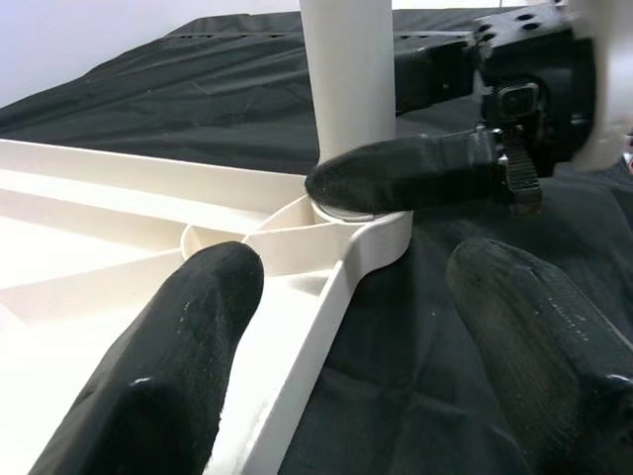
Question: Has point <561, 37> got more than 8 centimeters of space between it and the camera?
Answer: Yes

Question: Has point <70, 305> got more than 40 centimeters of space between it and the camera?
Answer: No

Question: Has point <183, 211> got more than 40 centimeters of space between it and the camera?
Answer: No

